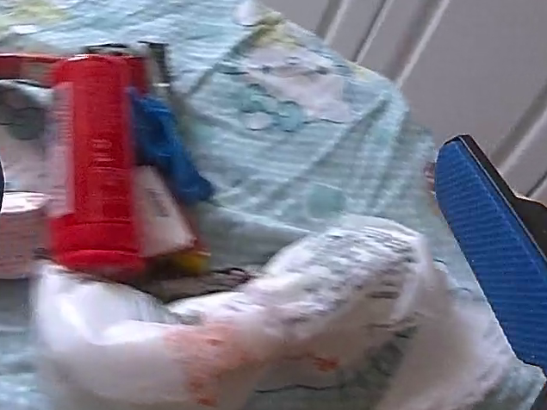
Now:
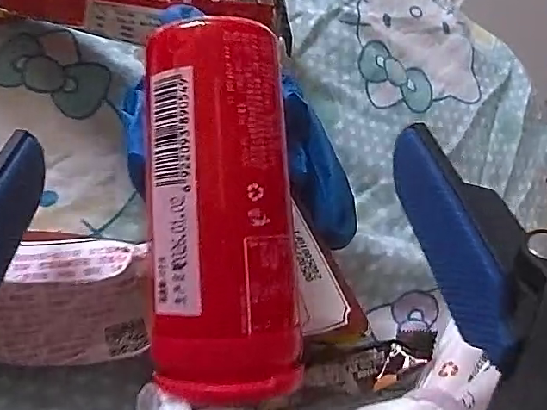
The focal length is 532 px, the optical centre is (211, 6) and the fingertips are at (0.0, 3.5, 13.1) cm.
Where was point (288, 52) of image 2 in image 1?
[171, 92]
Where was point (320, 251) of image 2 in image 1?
[174, 204]
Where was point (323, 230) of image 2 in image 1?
[178, 193]
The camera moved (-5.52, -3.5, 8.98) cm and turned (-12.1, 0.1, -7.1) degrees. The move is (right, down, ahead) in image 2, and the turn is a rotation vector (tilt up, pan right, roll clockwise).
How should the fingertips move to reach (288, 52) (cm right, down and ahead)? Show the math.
In image 1: (171, 92)
Lens distortion: small
Without the rotation = (171, 92) rotated by (12.1, -0.1, 7.1) degrees = (167, -26)
Disparity in x = 167 − 288 = -121 px
Pixels from centre = 167 − 211 = -44 px
Depth = (focal length × move right − pixels from centre × move ahead) / disparity = (532 × (-5.52) − (-44) × 8.98) / (-121) = (-2936.64 − (-395.12)) / (-121) = -2541.52 / (-121) = 21.0 cm
Right of the camera = (x − centre x) × depth / focal length = (288 − 211) × 21.0 / 532 = 3.0 cm
Down from the camera = (y − centre y) × depth / focal length = (52 − 6) × 21.0 / 532 = 1.8 cm
From the fingertips = (right, down, depth) − fingertips = (3.0, 1.8, 21.0) − (0.0, 3.5, 13.1) = (3.0, -1.7, 7.9) cm
Would the fingertips close on that exact spot? no
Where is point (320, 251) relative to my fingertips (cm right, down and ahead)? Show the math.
In image 1: (174, 204)
Lens distortion: noticeable, but triangulation still works here
Without the rotation = (174, 204) rotated by (12.1, -0.1, 7.1) degrees = (159, 78)
Disparity in y = 78 − 251 = -173 px
Pixels from centre = 78 − 6 = 72 px
Depth = (focal length × move down − pixels from centre × move ahead) / disparity = (532 × (-3.5) − 72 × 8.98) / (-173) = (-1862 − 646.56) / (-173) = -2508.56 / (-173) = 14.5 cm
Right of the camera ≈ 3.2 cm
Down from the camera ≈ 7.4 cm
From the fingertips = (right, down, depth) − fingertips = (3.2, 7.4, 14.5) − (0.0, 3.5, 13.1) = (3.2, 3.9, 1.4) cm
Would the fingertips close on that exact spot? no
